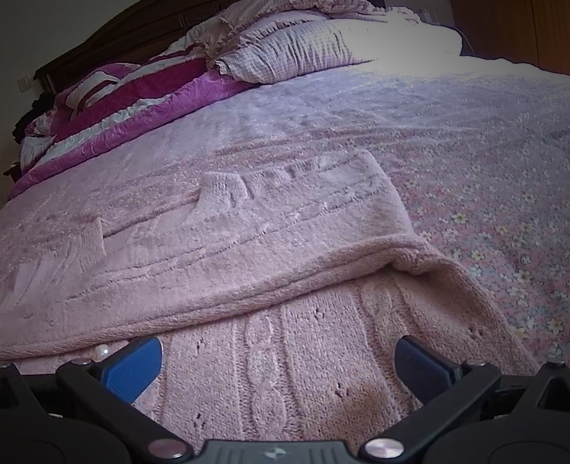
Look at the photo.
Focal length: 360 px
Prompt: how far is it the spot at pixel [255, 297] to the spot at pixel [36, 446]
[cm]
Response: Measured in 3D, the distance from the spot at pixel [255, 297] to the spot at pixel [36, 446] is 16.8 centimeters.

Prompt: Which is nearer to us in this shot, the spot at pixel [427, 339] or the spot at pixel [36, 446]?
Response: Checking the spot at pixel [427, 339] against the spot at pixel [36, 446], the one with less depth is the spot at pixel [36, 446].

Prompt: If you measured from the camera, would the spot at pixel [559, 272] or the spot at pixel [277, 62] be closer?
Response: Looking at the spot at pixel [559, 272] and the spot at pixel [277, 62], what sits nearer the lens is the spot at pixel [559, 272].

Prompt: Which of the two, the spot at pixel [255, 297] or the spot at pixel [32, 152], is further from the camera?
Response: Of the spot at pixel [255, 297] and the spot at pixel [32, 152], the one with the larger depth is the spot at pixel [32, 152].

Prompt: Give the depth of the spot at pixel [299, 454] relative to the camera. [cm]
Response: Seen from the camera, the spot at pixel [299, 454] lies at a depth of 5.4 centimeters.

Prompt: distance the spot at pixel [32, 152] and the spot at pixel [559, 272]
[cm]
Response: The spot at pixel [32, 152] and the spot at pixel [559, 272] sit about 221.6 centimeters from each other.

